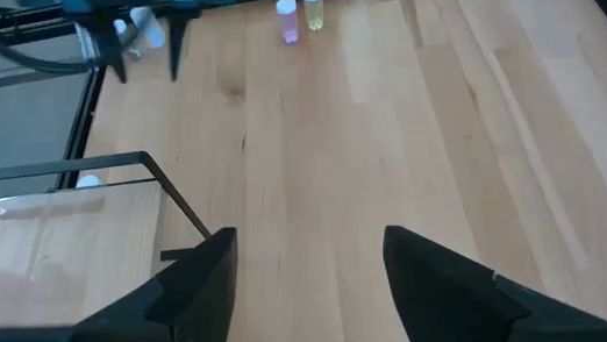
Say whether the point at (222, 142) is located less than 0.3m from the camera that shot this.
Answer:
no
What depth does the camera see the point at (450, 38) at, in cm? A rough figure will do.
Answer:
53
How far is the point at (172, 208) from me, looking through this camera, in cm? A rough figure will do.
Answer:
44
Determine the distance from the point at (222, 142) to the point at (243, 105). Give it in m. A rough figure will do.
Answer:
0.06
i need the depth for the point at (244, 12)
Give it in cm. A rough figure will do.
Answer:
62
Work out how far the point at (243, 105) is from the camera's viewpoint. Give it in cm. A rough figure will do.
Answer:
51
